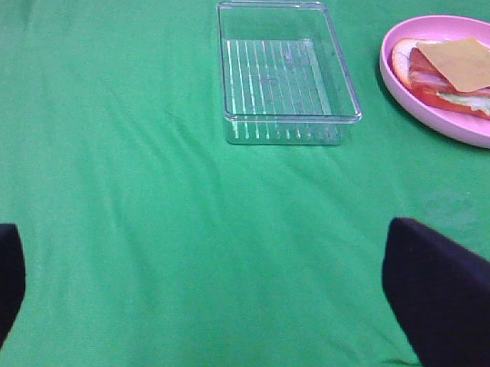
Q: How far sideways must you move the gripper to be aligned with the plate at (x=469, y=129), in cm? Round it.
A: right by 27 centimeters
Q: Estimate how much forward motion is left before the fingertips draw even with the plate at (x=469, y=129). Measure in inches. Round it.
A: approximately 13 inches
